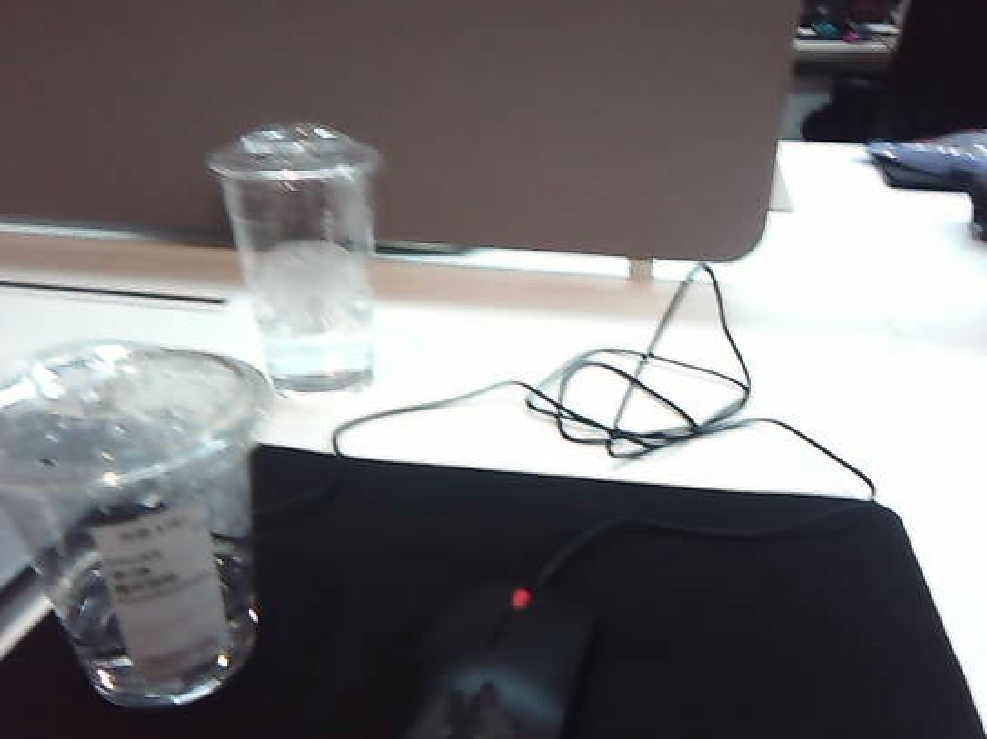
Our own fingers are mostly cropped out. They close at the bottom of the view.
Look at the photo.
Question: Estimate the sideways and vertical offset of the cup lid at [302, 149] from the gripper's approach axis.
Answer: left 139 mm, down 45 mm

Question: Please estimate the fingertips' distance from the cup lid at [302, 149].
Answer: 435 mm

